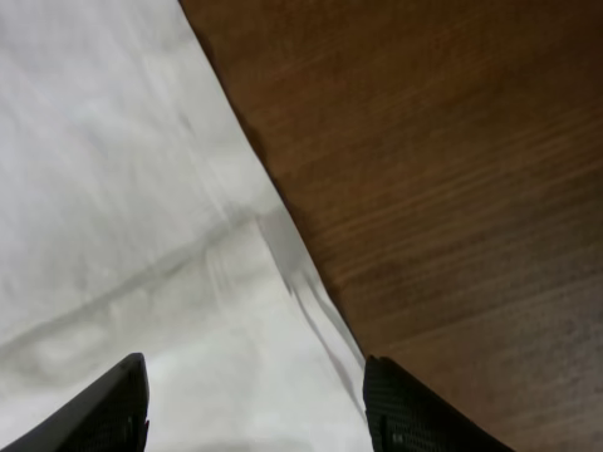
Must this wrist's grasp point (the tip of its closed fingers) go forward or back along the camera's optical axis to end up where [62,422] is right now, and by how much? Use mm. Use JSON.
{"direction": "back", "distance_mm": 36}

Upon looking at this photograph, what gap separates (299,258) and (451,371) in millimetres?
76

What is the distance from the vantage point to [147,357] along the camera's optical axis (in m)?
0.172

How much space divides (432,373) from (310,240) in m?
0.073

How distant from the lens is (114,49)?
165 millimetres

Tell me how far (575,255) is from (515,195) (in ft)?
0.106

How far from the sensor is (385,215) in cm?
16.6

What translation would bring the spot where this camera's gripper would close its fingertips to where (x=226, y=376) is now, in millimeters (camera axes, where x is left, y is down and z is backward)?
(23, 29, -77)

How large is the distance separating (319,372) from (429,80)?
0.125 metres

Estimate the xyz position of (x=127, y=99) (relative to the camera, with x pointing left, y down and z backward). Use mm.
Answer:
(74, -53, -166)

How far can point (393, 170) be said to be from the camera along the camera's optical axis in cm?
16.5

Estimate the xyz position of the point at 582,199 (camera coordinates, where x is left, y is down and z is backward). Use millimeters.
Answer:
(-106, -10, -164)

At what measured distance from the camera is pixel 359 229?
0.166m

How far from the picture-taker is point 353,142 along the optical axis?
0.541 feet

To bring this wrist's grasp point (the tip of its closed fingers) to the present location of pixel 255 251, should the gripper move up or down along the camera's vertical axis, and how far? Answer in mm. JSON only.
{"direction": "up", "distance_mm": 24}

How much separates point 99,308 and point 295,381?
0.090 meters

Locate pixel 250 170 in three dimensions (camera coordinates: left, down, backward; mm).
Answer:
(21, -23, -166)

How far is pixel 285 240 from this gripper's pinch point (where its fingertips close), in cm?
7.8

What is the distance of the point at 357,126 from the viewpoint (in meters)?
0.164

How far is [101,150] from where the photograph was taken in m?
0.167

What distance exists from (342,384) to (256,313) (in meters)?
0.046

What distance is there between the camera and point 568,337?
0.547 ft
